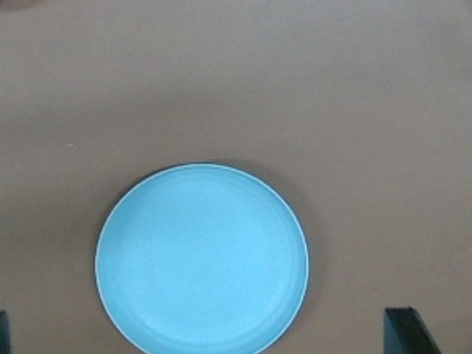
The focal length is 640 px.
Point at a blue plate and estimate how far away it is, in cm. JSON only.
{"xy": [202, 266], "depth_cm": 61.0}
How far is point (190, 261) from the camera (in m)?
0.610
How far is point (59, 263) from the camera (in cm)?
61.2
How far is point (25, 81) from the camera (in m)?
0.591
